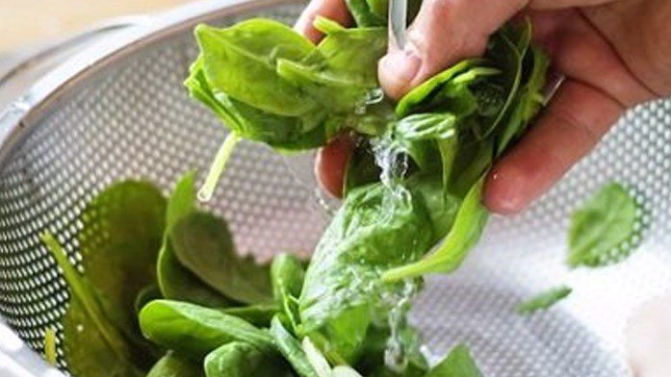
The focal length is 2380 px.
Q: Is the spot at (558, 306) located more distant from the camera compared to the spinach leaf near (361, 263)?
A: Yes
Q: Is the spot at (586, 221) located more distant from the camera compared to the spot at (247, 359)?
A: Yes
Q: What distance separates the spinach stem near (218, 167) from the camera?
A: Approximately 32.0 inches
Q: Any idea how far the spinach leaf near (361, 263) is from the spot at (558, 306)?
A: Approximately 6.8 inches
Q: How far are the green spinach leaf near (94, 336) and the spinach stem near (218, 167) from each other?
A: Approximately 3.0 inches
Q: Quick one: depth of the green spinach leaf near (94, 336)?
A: Approximately 32.7 inches
